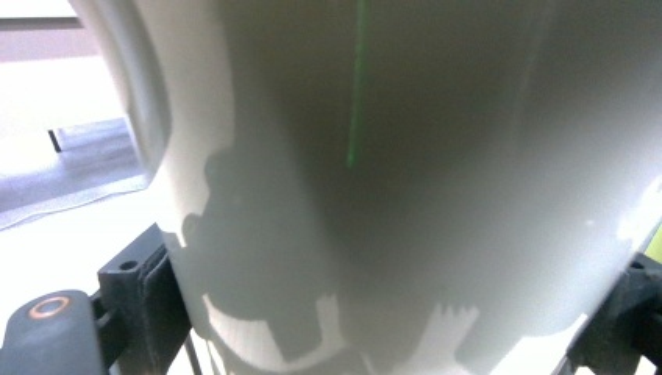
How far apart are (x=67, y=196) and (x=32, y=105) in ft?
1.388

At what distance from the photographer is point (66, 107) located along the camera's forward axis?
1.210m

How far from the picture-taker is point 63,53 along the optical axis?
3.728ft

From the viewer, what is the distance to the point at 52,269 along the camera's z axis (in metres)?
0.240

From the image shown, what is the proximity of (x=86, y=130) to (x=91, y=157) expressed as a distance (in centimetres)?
36.3

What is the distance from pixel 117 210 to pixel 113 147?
71.17 inches

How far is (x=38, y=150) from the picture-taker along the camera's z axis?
5.631 feet

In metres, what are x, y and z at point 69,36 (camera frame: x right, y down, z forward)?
(-0.876, -0.506, 1.126)

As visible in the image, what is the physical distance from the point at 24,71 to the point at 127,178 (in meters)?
0.576

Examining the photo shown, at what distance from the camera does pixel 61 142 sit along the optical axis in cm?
180.8

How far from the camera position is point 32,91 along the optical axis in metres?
1.129

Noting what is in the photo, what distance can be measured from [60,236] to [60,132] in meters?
2.135

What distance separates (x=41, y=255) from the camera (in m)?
0.251

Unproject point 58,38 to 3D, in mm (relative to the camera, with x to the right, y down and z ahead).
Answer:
(-901, -494, 1111)

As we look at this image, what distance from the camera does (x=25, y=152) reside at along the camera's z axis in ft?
5.567

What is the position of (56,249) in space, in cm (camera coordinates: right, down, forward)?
(-21.0, 4.7, 25.7)

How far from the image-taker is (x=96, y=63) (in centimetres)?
120.6

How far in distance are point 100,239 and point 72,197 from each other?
4.772ft
